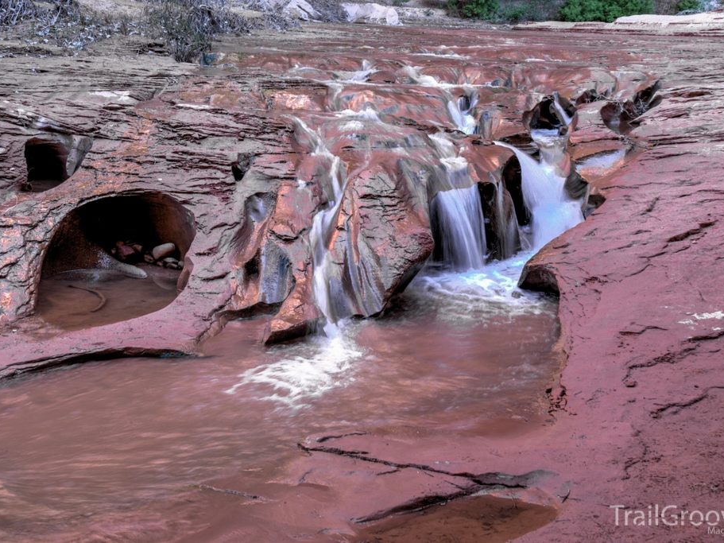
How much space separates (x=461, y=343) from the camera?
14.6 feet

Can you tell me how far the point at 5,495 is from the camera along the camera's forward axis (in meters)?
2.59

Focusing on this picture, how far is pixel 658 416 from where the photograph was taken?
2.72 m

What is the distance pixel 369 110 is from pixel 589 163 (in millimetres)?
3077

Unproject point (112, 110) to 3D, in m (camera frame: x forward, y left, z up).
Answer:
(6.47, 3.22, 2.08)

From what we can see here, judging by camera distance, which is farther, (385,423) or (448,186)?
(448,186)

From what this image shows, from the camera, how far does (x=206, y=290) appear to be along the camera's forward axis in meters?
5.04

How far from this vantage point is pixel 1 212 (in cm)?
510

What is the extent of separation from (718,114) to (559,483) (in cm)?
586

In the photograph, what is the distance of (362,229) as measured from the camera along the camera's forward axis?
517cm

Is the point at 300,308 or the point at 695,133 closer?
the point at 300,308

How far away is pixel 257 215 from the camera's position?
5.67 metres

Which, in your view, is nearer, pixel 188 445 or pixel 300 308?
pixel 188 445

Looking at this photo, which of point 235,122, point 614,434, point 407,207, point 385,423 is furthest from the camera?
point 235,122

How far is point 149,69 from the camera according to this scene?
328 inches

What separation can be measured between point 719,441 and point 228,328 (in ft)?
12.5

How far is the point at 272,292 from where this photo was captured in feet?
16.6

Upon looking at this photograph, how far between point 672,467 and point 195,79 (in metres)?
7.86

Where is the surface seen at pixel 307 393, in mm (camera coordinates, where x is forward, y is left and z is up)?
(3757, 403, -904)

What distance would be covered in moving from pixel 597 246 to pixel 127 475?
13.6ft

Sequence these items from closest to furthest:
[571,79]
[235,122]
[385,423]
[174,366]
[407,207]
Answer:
[385,423] < [174,366] < [407,207] < [235,122] < [571,79]

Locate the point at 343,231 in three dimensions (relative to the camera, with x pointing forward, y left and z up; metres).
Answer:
(5.21, 0.19, 0.41)

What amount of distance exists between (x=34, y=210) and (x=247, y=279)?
2.33 metres
